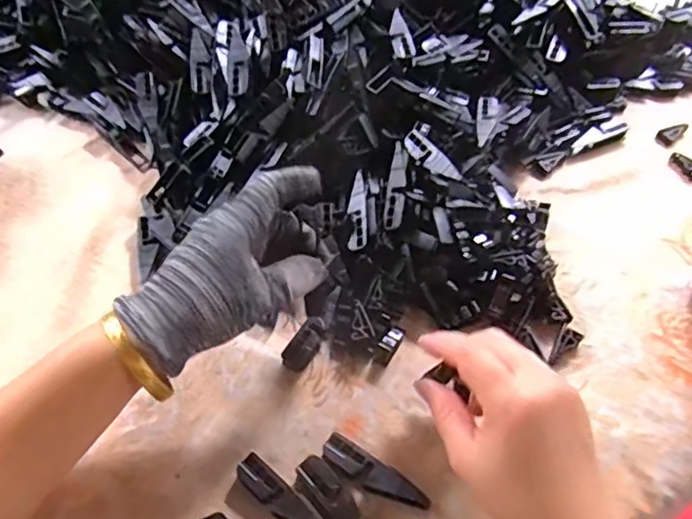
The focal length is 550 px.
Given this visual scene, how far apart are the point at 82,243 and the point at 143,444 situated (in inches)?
6.55

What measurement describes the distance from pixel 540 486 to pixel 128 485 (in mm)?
226

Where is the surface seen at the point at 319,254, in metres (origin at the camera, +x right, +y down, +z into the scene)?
(-0.016, -0.003, 0.344)

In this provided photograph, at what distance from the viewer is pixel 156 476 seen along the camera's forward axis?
0.32 meters

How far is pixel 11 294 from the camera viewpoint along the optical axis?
39.2 centimetres

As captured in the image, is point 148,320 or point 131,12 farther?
point 131,12

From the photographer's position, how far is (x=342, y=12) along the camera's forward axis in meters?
0.47

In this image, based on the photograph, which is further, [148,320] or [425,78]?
[425,78]

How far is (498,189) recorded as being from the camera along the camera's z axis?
44.6 cm

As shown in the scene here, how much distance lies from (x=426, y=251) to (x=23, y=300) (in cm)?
28.4

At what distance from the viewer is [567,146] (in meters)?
0.47

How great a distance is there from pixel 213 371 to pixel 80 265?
5.31 inches

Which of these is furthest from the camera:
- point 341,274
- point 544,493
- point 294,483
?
point 341,274

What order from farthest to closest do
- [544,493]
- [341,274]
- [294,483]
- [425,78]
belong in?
[425,78] → [341,274] → [294,483] → [544,493]

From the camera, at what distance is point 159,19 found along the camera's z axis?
478mm

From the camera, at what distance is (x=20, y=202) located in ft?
1.48

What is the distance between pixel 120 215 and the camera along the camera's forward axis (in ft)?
1.44

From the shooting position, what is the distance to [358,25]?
1.543 feet

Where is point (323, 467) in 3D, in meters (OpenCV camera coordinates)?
(-0.013, 0.119, 0.317)

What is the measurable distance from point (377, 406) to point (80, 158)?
0.33m

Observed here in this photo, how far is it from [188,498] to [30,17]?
0.47m

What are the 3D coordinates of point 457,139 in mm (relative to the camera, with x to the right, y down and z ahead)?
(91, -98, 451)

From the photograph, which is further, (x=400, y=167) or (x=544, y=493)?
(x=400, y=167)
